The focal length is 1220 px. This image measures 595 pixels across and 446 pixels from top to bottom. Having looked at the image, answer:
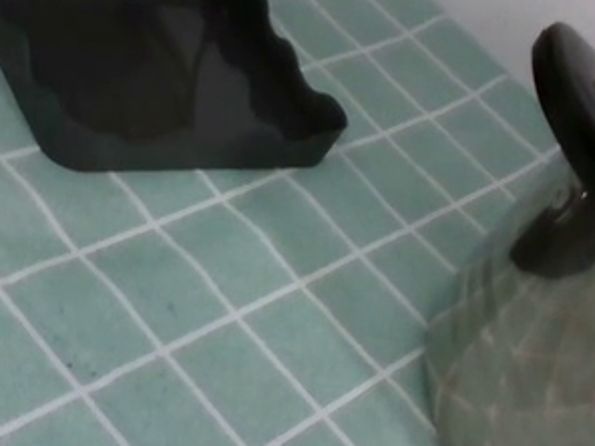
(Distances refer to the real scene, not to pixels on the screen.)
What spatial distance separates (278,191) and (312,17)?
0.138 meters

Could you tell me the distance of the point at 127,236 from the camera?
0.444 metres

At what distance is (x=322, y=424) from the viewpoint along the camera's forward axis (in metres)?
0.432

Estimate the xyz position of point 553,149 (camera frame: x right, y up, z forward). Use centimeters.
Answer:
(12.8, 3.6, 63.2)

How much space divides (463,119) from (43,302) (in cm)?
27.6

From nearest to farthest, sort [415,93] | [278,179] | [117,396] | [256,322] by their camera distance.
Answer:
[117,396], [256,322], [278,179], [415,93]

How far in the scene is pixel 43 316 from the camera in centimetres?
40.1

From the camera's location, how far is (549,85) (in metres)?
0.345

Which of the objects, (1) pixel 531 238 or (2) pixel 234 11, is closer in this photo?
(1) pixel 531 238

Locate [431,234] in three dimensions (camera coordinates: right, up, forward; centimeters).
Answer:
(5.8, -0.5, 53.8)

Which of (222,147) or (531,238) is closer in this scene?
(531,238)

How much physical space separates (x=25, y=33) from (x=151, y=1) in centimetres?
9.5

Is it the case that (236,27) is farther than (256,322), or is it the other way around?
(236,27)

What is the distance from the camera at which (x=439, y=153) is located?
582 mm

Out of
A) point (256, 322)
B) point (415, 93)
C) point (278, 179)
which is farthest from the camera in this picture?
point (415, 93)

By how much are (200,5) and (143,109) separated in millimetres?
87

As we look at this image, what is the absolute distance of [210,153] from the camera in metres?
0.483

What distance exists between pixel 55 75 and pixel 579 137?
22.5 centimetres

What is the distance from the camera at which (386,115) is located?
582 mm

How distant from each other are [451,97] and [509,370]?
0.754 ft

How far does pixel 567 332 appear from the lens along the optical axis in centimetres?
39.6

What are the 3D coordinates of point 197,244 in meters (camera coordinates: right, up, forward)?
(-0.038, -0.008, 0.460)

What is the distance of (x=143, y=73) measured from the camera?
50.7cm
